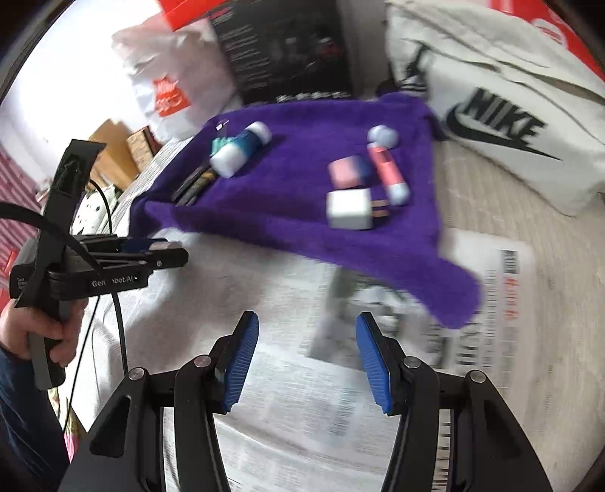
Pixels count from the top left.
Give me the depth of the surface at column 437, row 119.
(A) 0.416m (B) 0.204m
B
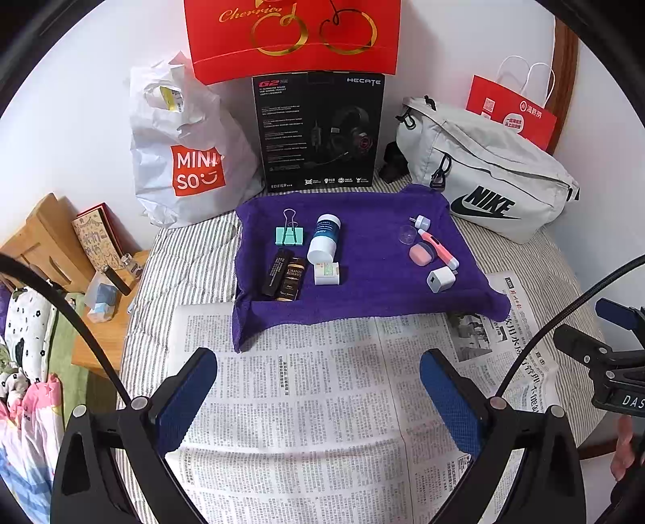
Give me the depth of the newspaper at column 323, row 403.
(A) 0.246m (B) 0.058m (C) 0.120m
A
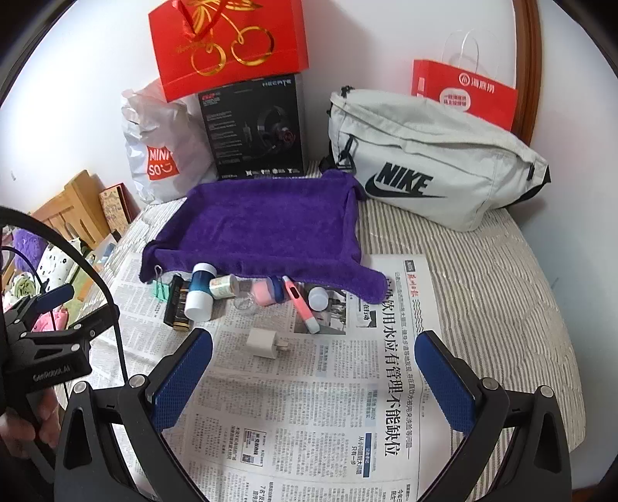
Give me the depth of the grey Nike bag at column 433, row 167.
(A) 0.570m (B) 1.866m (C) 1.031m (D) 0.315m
D
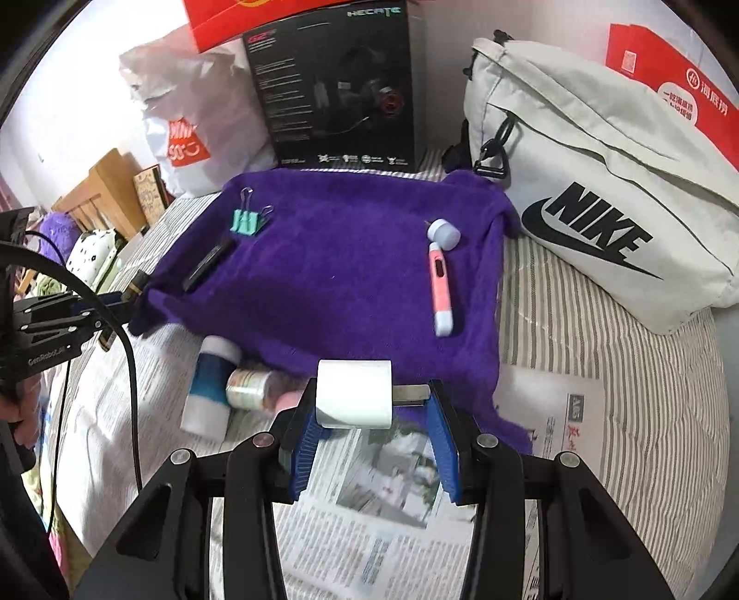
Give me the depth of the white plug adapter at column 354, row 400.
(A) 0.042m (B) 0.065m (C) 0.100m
C
